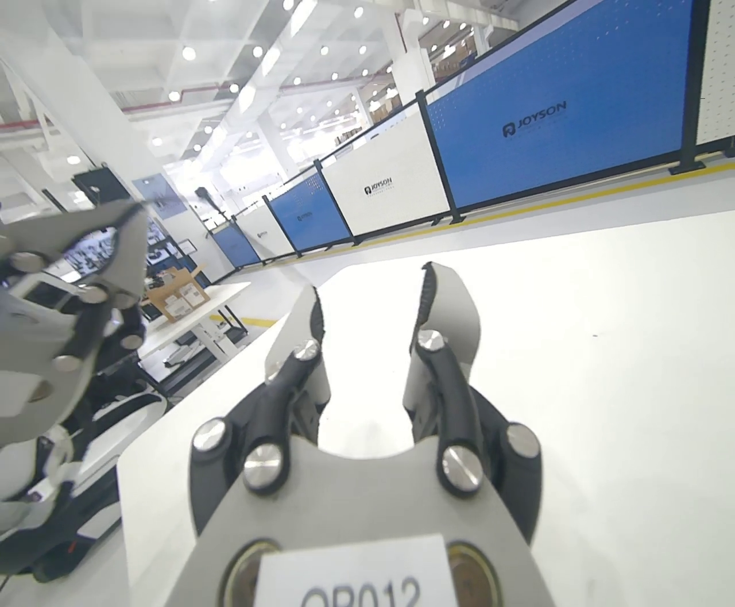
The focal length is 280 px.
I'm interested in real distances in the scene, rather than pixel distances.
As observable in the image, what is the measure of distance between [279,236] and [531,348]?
4093mm

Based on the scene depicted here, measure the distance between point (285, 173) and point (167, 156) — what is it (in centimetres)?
257.7

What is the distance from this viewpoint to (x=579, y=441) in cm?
17.6

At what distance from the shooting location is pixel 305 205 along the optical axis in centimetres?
331.4

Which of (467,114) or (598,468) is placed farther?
(467,114)

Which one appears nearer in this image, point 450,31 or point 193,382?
point 193,382

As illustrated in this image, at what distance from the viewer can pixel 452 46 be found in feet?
19.563

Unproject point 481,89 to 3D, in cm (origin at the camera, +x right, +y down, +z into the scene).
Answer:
(76.9, -139.5, 179.7)

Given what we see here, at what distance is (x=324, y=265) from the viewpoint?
3.039 m

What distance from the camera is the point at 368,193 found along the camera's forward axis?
274.5 centimetres

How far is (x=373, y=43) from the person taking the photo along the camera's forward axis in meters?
5.827

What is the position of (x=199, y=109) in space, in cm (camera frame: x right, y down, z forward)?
(-384.2, -403.6, 571.1)

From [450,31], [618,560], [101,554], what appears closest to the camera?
[618,560]

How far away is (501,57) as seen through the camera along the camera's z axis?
1.658 metres

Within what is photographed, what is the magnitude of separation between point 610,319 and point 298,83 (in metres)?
7.295

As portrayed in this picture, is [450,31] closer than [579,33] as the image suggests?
No

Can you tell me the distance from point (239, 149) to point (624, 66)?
254.44 inches

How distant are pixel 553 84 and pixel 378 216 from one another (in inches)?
66.60

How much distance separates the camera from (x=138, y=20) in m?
4.227

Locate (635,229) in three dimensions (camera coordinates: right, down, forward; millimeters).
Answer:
(330, -76, 322)

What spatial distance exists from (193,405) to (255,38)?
766.2 centimetres

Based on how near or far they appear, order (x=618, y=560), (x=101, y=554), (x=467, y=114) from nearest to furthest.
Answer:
1. (x=618, y=560)
2. (x=101, y=554)
3. (x=467, y=114)

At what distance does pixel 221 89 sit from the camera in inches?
229.23
